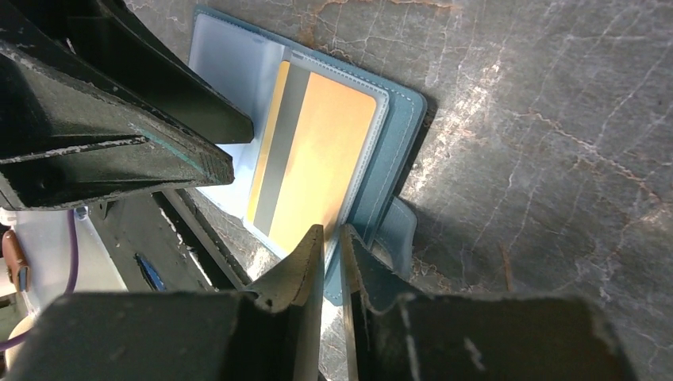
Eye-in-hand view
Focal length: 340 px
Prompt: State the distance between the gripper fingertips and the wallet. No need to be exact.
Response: 0.03m

